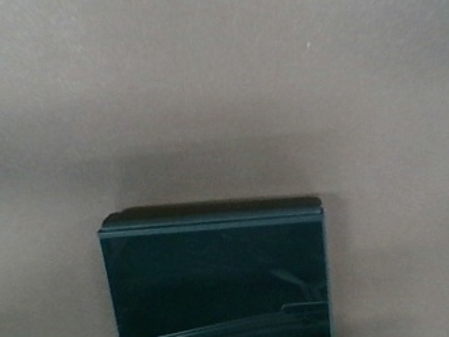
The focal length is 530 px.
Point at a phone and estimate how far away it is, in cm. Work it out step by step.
Position in the image: (219, 318)
Endpoints: (118, 330), (329, 315)
Apparent size = √((329 - 118)² + (330 - 315)²) = 212 px
Actual size ≈ 6.7 cm
Distance = focal length × actual size / apparent size = 530 × 6.7 / 212 = 16.8 cm
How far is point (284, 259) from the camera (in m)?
0.157
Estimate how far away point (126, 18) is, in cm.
16.0
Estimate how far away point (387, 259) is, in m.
0.174
